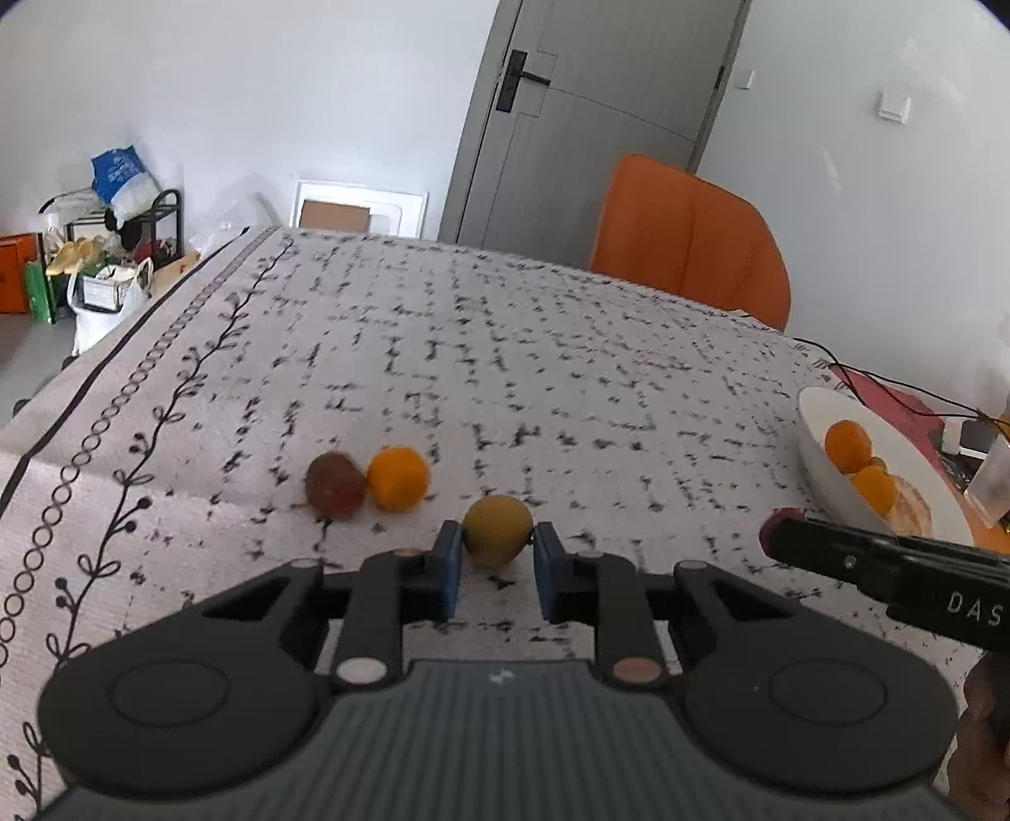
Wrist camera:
Question: To bring the dark red fruit @ 334,483 toward the yellow-brown round fruit @ 496,523, should the gripper drag it rightward in the image?
Answer: Yes.

Question: If you numbered the dark red fruit @ 334,483 and the yellow-brown round fruit @ 496,523 from right to left, which would get number 1: the yellow-brown round fruit @ 496,523 or the dark red fruit @ 334,483?
Answer: The yellow-brown round fruit.

